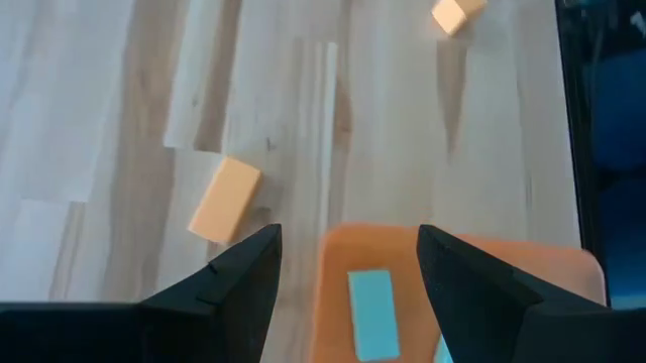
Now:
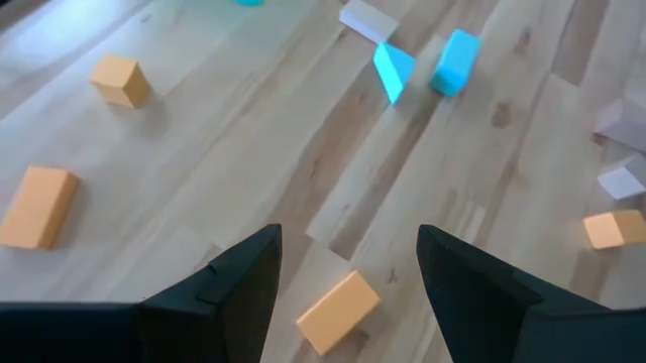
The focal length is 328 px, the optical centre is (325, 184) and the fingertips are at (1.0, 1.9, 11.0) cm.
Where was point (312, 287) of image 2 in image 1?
[194, 192]
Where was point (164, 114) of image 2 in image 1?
out of view
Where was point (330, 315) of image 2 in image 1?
[217, 207]
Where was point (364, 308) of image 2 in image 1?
[249, 186]
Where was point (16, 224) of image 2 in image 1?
out of view
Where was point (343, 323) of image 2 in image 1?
[234, 207]
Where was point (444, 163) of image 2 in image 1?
[279, 15]
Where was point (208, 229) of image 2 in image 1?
[55, 190]
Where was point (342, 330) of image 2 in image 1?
[236, 214]
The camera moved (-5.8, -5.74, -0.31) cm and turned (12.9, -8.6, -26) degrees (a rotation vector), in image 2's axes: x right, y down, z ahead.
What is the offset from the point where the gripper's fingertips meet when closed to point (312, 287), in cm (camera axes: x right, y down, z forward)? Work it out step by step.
Match in image 1: (194, 192)
Lens distortion: small
Without the rotation = (194, 192) rotated by (-12.9, 8.6, 26) degrees = (239, 217)
Disparity in x = 239 - 312 = -73 px
Pixels from centre = 239 - 325 = -86 px
Depth = (focal length * move right - pixels from centre * move ahead) / disparity = (328 * (-5.8) - (-86) * (-0.31)) / (-73) = (-1902.4 - 26.66) / (-73) = -1929.06 / (-73) = 26.4 cm
Right of the camera = (x - centre x) * depth / focal length = (312 - 325) * 26.4 / 328 = -1.0 cm
Down from the camera = (y - centre y) * depth / focal length = (287 - 184) * 26.4 / 328 = 8.3 cm
From the fingertips = (right, down, depth) - fingertips = (-1.0, 8.3, 26.4) - (1.0, 1.9, 11.0) = (-2.0, 6.4, 15.4) cm
Between the fingers? no
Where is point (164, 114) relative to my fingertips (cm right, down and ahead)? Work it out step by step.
Match in image 1: out of view, so can't triangulate
Depth ≈ 29.6 cm
Right of the camera ≈ -14.7 cm
Down from the camera ≈ -6.4 cm
From the fingertips = (right, down, depth) - fingertips = (-14.7, -6.4, 29.6) - (1.0, 1.9, 11.0) = (-15.7, -8.3, 18.6) cm
Between the fingers? no
